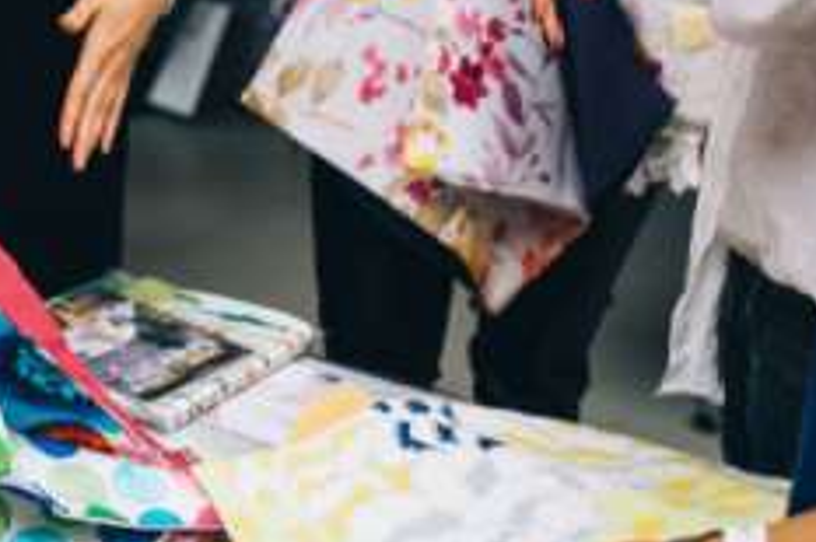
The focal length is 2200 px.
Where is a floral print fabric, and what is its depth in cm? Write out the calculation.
Location: (460, 512)
Endpoints: (229, 526), (775, 491)
Size in the image = √((775 − 229)² + (526 − 491)²) = 547 px
Actual size ≈ 34.9 cm
Distance from the camera = focal length × actual size ÷ size in the image = 2200 × 34.9 ÷ 547 = 140.4 cm
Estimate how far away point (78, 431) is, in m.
1.439
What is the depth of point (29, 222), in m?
1.908
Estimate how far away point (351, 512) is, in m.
1.403
